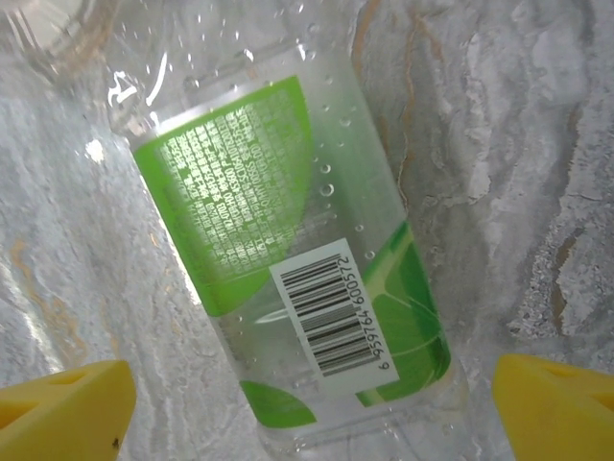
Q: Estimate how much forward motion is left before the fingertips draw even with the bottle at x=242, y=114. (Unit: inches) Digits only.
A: 0.2
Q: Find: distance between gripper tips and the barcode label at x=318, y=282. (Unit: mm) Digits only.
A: 29
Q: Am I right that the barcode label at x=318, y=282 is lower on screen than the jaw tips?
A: no
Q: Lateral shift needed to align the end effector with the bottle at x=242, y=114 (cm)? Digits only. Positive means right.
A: -1.4
